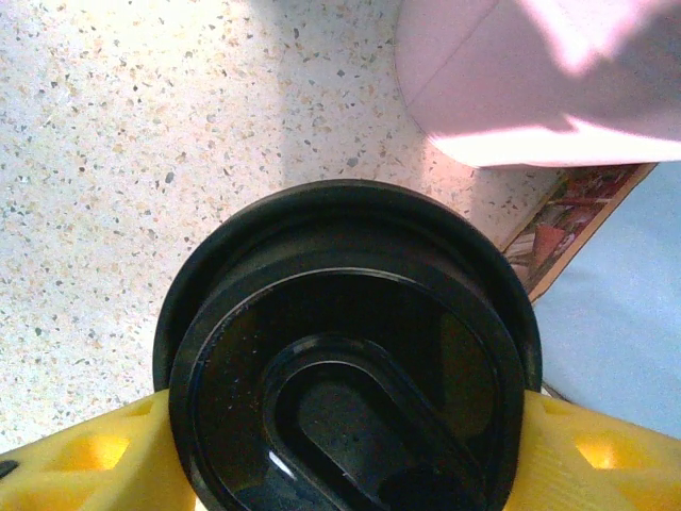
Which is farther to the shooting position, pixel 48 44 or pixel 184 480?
pixel 48 44

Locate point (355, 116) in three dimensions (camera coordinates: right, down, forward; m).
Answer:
(0.006, -0.065, 0.188)

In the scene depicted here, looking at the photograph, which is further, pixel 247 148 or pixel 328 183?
pixel 247 148

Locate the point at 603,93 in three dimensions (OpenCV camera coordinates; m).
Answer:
(0.043, -0.028, 0.068)

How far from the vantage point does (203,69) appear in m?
0.184

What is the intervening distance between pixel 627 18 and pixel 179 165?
7.10 inches

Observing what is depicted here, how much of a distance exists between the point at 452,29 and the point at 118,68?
15.7 centimetres

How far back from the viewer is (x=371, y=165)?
0.630 feet

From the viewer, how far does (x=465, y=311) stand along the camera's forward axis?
0.073 meters

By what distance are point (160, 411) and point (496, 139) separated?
0.118 m

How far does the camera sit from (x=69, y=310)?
206 mm

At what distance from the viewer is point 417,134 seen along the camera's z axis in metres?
0.189

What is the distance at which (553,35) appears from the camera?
6.4 centimetres

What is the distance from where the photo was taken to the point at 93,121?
189mm

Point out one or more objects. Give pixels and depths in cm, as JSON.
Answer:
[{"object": "black lid", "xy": [346, 362], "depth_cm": 7.4}]

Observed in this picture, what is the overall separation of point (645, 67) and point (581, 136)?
3.7 centimetres

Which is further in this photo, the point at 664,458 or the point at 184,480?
the point at 184,480

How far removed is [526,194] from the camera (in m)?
0.194
